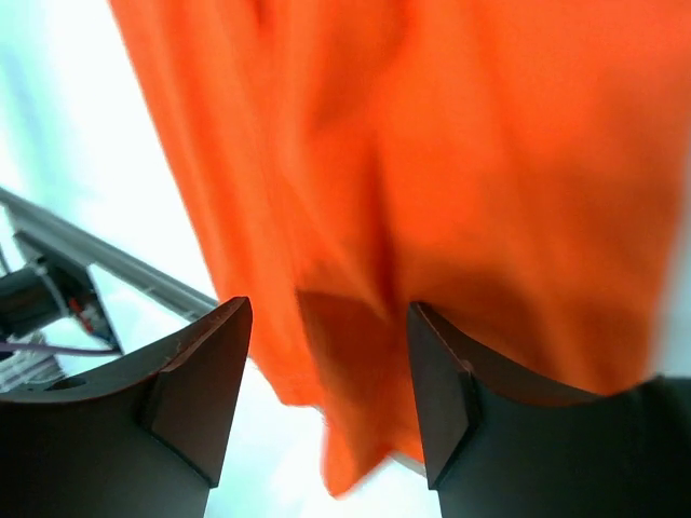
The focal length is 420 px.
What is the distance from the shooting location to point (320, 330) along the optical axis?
15.8cm

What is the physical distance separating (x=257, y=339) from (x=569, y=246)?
15.8 centimetres

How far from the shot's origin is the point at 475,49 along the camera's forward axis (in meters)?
0.099

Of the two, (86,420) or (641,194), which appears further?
(641,194)

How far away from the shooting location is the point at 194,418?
0.320ft

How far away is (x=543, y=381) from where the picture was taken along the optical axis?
0.080 metres

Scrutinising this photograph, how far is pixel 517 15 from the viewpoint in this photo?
0.091m

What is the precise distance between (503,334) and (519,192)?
0.152 ft

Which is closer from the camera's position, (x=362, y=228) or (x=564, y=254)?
(x=564, y=254)

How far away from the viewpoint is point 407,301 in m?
0.146

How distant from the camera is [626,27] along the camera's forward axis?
81 millimetres

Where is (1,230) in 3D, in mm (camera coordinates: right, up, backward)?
(-436, 44, -530)

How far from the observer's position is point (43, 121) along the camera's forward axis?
30.2cm

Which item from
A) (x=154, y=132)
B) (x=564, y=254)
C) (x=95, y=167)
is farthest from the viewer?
(x=95, y=167)

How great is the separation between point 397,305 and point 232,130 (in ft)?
0.312

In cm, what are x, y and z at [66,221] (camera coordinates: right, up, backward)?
(-25.3, 4.0, -37.8)

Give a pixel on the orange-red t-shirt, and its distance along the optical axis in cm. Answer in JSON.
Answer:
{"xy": [486, 162], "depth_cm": 10.9}
